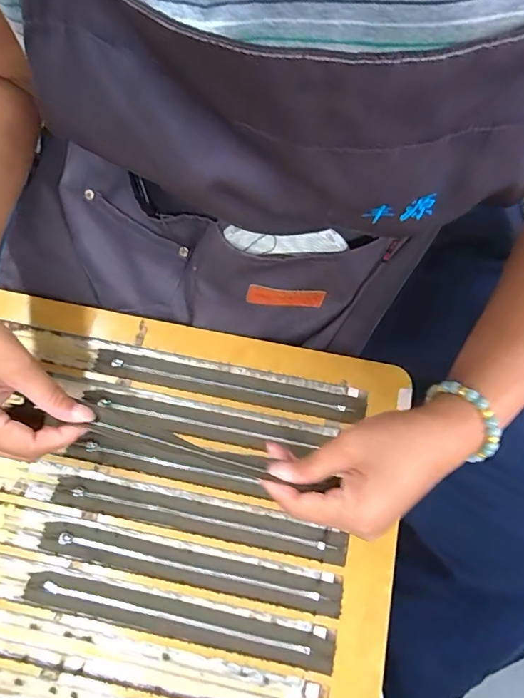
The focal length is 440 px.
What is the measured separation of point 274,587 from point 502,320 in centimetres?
27.1

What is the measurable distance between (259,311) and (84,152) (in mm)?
205

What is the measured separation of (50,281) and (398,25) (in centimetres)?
36.0

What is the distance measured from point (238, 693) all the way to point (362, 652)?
0.105m

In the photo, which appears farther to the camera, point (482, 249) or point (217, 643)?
point (482, 249)

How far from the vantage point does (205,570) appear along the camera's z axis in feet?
1.168

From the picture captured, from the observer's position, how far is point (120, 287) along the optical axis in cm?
43.0

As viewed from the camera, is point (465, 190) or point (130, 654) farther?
point (130, 654)

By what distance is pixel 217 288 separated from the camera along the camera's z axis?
0.398m

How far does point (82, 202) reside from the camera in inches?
15.69

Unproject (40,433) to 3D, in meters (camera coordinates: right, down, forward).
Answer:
(-0.152, 0.059, 0.286)

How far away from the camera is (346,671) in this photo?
1.083ft

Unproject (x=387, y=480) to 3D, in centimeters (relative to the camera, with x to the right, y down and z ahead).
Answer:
(7.7, 8.2, 26.9)

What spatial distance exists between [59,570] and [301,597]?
0.675 ft

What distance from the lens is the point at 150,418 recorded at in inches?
15.74

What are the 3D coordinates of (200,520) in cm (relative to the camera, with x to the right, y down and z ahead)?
(-5.4, 15.1, 36.7)

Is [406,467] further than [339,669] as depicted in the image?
No

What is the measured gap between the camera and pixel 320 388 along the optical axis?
0.418 meters

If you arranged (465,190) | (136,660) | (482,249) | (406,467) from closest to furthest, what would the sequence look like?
(465,190) → (406,467) → (136,660) → (482,249)

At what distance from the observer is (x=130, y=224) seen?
0.403 m

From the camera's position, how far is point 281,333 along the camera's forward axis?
0.433 m

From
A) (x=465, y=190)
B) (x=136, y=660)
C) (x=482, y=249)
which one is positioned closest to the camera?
(x=465, y=190)

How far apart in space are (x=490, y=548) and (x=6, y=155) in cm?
52.4
